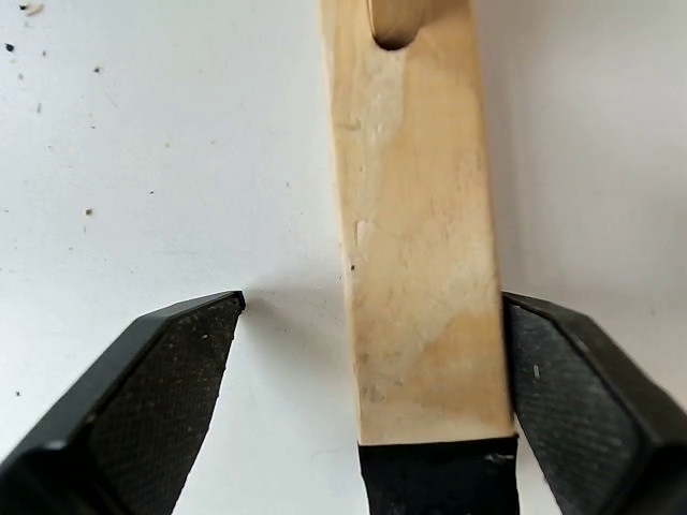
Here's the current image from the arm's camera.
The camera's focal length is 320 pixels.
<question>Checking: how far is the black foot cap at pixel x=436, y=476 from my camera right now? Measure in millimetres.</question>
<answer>Roughly 80 millimetres from the viewpoint.</answer>
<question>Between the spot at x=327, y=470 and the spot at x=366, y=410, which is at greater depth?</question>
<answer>The spot at x=327, y=470 sits farther back.</answer>
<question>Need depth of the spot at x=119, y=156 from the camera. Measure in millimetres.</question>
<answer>That's 102 millimetres.</answer>
